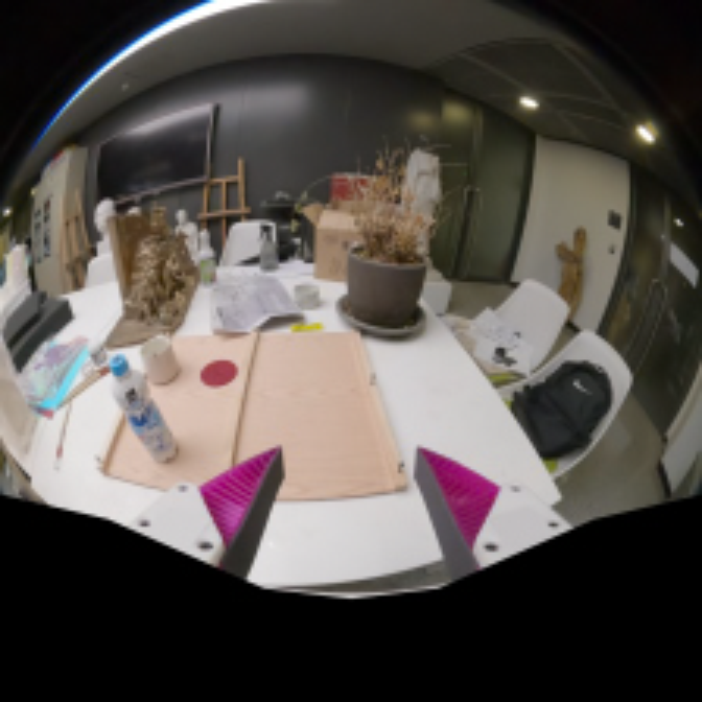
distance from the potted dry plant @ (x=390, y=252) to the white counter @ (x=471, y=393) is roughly 42 cm
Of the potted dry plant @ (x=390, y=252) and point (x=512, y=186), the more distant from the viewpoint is point (x=512, y=186).
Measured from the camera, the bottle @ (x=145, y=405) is 31 cm away.
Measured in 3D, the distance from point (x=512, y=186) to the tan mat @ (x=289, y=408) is 403 cm.
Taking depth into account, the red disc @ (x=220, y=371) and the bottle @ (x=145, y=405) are 27 cm apart.
